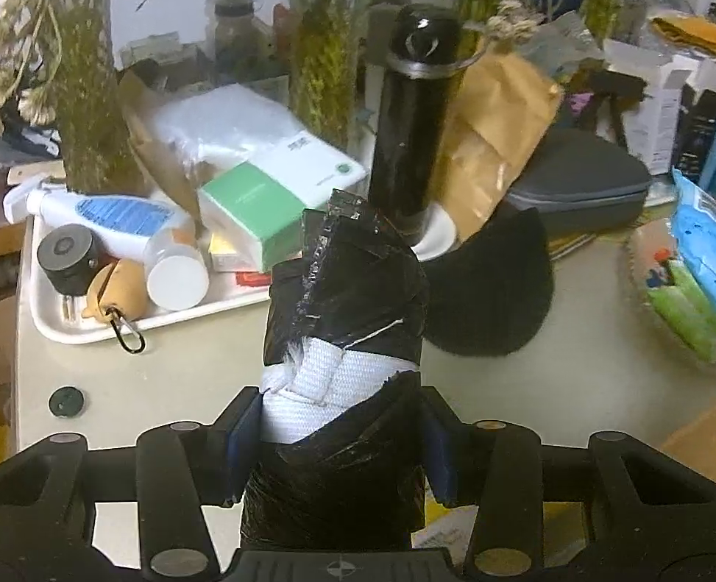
the point at (607, 109) vs the black cap @ (497, 293) nearer camera = black cap @ (497, 293)
the table @ (213, 371) observed depth (centimetres) = 44
the black flask @ (412, 114) camera distance (centimetres) = 47
depth to the point at (87, 99) (centimetres) = 48
distance from the point at (453, 455) to the black cap @ (497, 293) (centimetres) = 34
the black flask @ (412, 114) distance from the table @ (213, 371) (centimetres) = 28
